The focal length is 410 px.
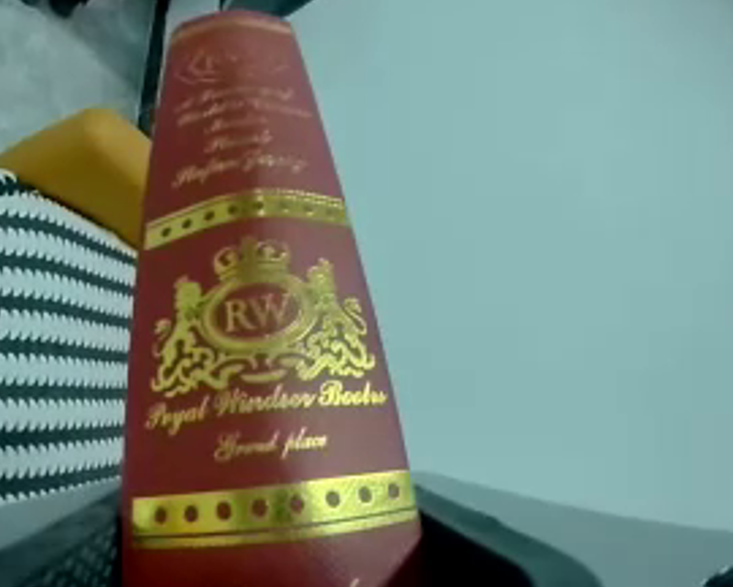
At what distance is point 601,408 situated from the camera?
90.5cm

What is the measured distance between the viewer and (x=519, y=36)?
117.6cm

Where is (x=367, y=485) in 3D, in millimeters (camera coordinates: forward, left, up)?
(83, -1, -40)

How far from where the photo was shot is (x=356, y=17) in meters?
1.276

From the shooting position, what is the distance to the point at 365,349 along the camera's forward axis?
0.322 ft

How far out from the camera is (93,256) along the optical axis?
1.965 ft

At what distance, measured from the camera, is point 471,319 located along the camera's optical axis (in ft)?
3.294

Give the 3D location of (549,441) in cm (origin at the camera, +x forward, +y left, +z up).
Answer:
(90.3, -41.9, -32.7)

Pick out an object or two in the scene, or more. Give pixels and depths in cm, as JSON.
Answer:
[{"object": "book", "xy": [261, 319], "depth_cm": 8.8}]

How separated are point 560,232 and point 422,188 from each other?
370 millimetres

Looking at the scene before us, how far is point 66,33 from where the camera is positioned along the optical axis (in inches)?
36.82

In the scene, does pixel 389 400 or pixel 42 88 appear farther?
pixel 42 88

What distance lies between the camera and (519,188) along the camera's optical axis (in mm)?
1073

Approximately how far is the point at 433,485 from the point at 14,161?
706 mm

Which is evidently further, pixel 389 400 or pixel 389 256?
pixel 389 256

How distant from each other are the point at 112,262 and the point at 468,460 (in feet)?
2.827

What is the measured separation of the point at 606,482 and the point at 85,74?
1.844 meters

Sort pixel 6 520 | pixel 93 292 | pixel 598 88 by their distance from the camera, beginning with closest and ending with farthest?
pixel 6 520
pixel 93 292
pixel 598 88
